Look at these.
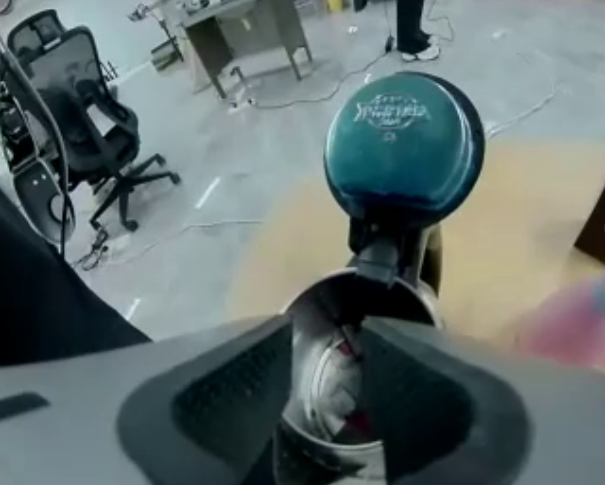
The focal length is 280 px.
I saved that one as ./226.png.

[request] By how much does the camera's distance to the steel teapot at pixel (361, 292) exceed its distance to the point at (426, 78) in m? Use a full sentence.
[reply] Relative to the camera, the steel teapot at pixel (361, 292) is deeper than the point at (426, 78) by 0.04 metres.
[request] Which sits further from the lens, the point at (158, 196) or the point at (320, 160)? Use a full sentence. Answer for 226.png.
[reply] Between the point at (158, 196) and the point at (320, 160), the one that lies farther from the camera is the point at (158, 196).
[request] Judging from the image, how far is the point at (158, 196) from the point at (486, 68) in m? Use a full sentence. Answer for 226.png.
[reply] The distance of the point at (158, 196) from the point at (486, 68) is about 2.16 metres.
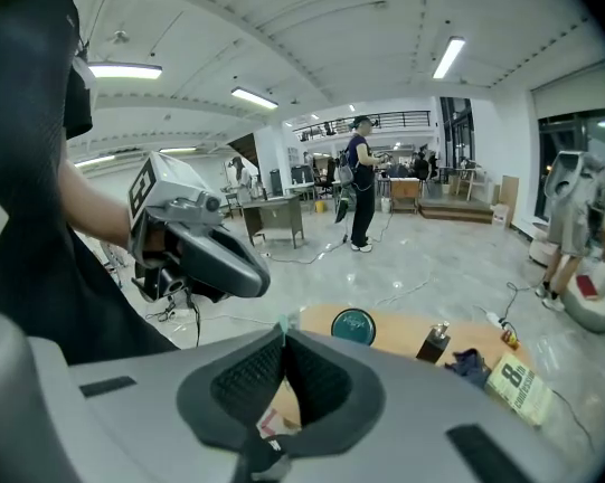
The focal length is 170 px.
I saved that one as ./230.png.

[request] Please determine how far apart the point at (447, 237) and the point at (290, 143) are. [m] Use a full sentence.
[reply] Going straight from the point at (447, 237) to the point at (290, 143) covers 4.27 metres.
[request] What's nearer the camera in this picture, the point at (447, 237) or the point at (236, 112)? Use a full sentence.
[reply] Between the point at (447, 237) and the point at (236, 112), the lens is nearest to the point at (447, 237).
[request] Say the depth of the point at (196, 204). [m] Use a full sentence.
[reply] The point at (196, 204) appears at a camera distance of 0.16 metres.
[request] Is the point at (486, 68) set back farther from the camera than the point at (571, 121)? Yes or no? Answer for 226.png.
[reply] yes
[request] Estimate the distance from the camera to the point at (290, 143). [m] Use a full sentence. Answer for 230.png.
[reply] The z-distance from the camera to the point at (290, 143) is 4.38 metres.
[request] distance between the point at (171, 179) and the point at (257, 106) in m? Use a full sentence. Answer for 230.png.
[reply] The estimated distance from the point at (257, 106) to the point at (171, 179) is 4.40 metres.
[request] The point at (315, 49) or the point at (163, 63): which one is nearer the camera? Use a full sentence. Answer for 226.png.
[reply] Out of the point at (315, 49) and the point at (163, 63), closest to the camera is the point at (315, 49).
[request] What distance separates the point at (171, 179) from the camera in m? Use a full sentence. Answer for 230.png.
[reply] The range from the camera to the point at (171, 179) is 0.13 metres.
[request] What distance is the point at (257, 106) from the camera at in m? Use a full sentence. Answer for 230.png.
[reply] Measured from the camera, the point at (257, 106) is 3.20 metres away.
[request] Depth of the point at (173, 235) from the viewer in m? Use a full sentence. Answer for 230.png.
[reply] By my estimate, the point at (173, 235) is 0.13 metres from the camera.
